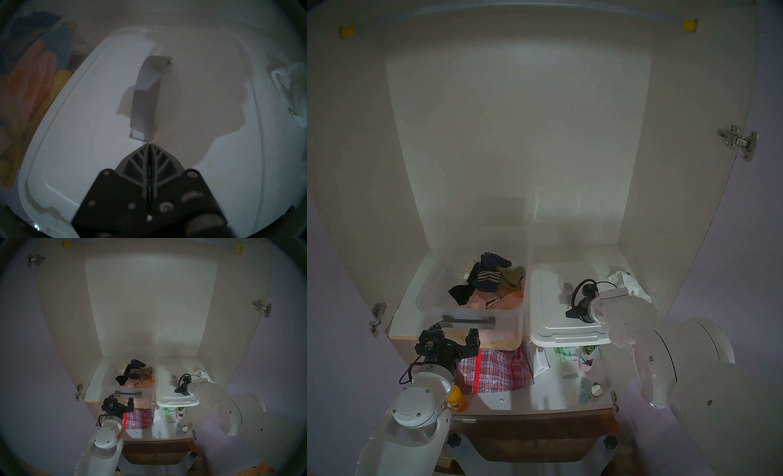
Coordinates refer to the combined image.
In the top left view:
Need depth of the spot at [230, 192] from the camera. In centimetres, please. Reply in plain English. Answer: The spot at [230, 192] is at a depth of 9.2 centimetres.
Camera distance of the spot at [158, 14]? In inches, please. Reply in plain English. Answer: From the lens, the spot at [158, 14] is about 12.4 inches away.
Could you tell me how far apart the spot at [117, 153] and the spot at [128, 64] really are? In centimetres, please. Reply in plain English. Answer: The Euclidean distance from the spot at [117, 153] to the spot at [128, 64] measures 14.6 centimetres.
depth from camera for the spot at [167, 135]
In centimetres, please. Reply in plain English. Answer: From the lens, the spot at [167, 135] is about 12.7 centimetres away.
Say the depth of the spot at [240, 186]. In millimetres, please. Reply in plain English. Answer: The spot at [240, 186] is at a depth of 93 millimetres.
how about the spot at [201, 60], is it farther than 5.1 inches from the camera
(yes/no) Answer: yes
